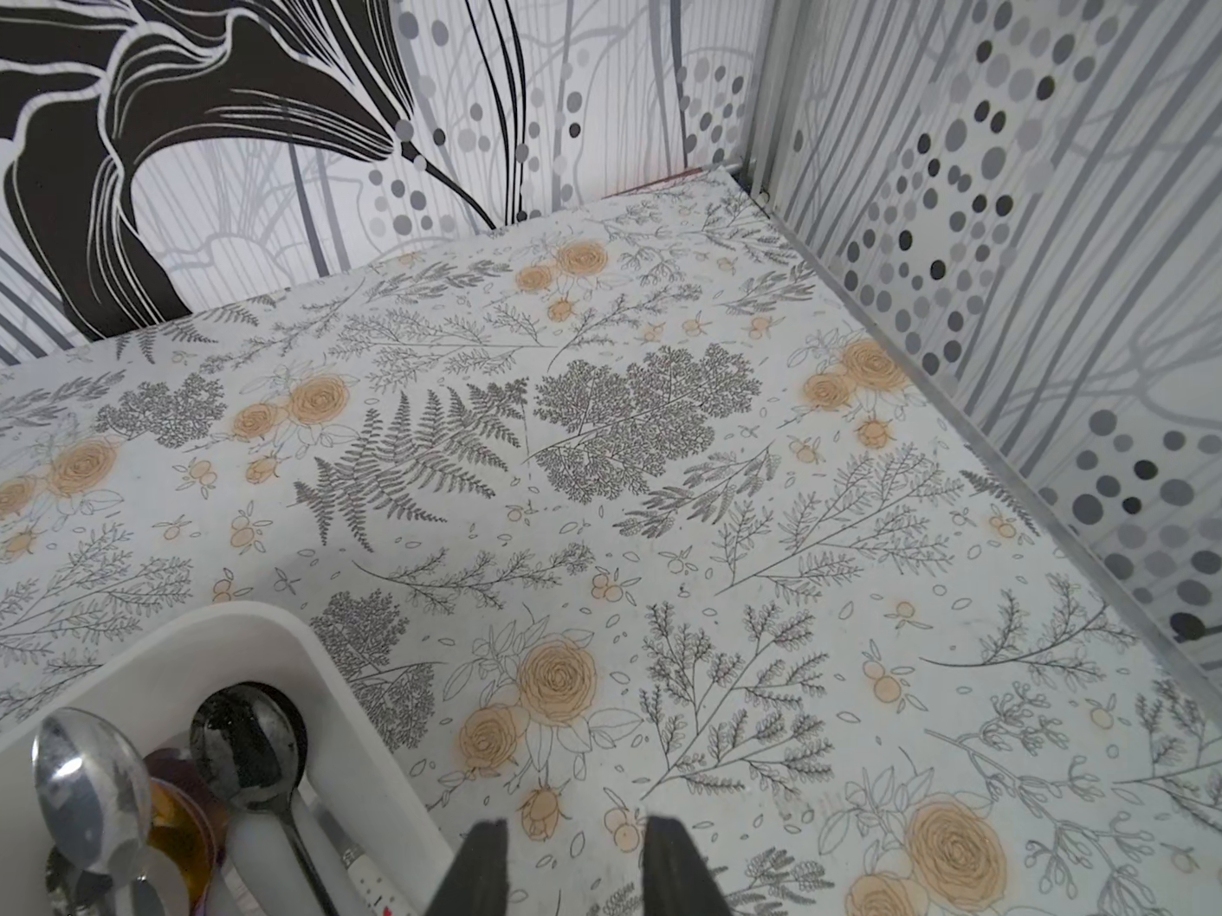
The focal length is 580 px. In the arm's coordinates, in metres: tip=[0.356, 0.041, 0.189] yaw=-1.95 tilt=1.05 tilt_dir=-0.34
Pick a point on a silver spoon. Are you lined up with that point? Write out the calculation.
Silver spoon: at (89, 766)
Spot straight below the gripper: (606, 903)
Offset right in the image ≈ -0.173 m
Offset up in the image ≈ 0.032 m
Image right, in the arm's axes = (cos(yaw), sin(yaw)) = (cos(-1.95), sin(-1.95)) = (-0.370, -0.929)
Image up, in the arm's axes = (-sin(yaw), cos(yaw)) = (0.929, -0.370)
Move = offset right × image right + offset up × image up = -0.173 × (-0.370, -0.929) + 0.032 × (0.929, -0.370) = (0.094, 0.149) m
Target = tip + move = (0.356, 0.041) + (0.094, 0.149) = (0.450, 0.190) m
Distance to move = √(0.094² + 0.149²) = 0.176 m
Lined up (within 0.02 m)? 0.176 ≥ 0.02, so no
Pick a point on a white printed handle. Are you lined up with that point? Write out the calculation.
White printed handle: at (389, 906)
Spot straight below the gripper: (606, 903)
Offset right in the image ≈ -0.086 m
Offset up in the image ≈ -0.002 m
Image right, in the arm's axes = (cos(yaw), sin(yaw)) = (cos(-1.95), sin(-1.95)) = (-0.370, -0.929)
Image up, in the arm's axes = (-sin(yaw), cos(yaw)) = (0.929, -0.370)
Move = offset right × image right + offset up × image up = -0.086 × (-0.370, -0.929) + (-0.002) × (0.929, -0.370) = (0.030, 0.081) m
Target = tip + move = (0.356, 0.041) + (0.030, 0.081) = (0.386, 0.122) m
Distance to move = √(0.030² + 0.081²) = 0.086 m
Lined up (within 0.02 m)? 0.086 ≥ 0.02, so no
